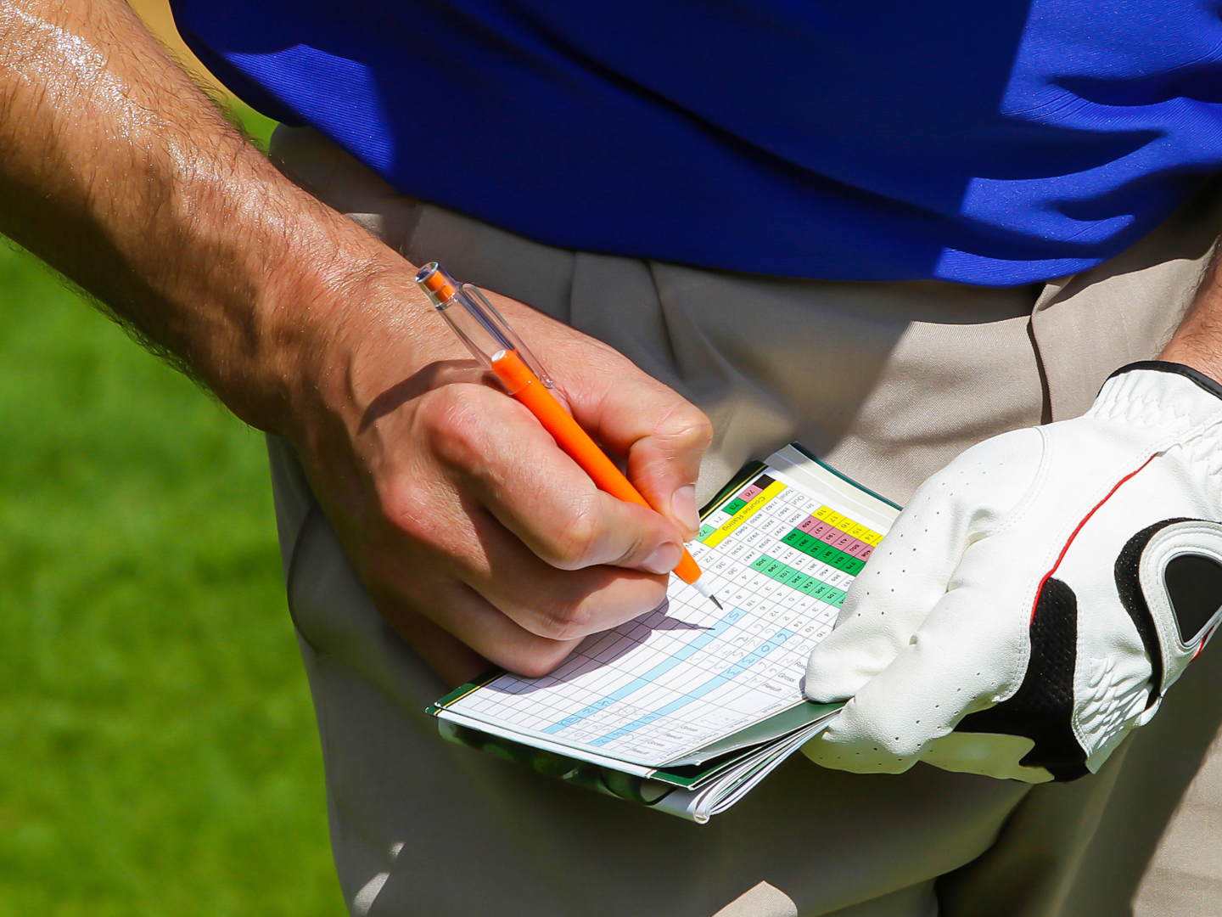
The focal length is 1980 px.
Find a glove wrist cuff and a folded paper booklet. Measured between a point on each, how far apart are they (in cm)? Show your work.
Glove wrist cuff: at (1202, 431), depth ≈ 60.9 cm
Folded paper booklet: at (696, 653), depth ≈ 60.7 cm
Offset in the image plane ≈ 16.9 cm
Depth offset = 60.9 - 60.7 = 0.2 cm
Total distance = sqrt(offset in the image plane^2 + depth offset^2) = sqrt(16.9^2 + 0.2^2) = 16.9 cm
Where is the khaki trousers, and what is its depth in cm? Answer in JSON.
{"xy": [809, 823], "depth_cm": 63.7}
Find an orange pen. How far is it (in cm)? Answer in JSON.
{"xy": [535, 392], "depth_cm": 57.9}
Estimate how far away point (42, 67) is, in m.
0.597
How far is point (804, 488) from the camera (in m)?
0.649
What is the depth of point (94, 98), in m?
0.602
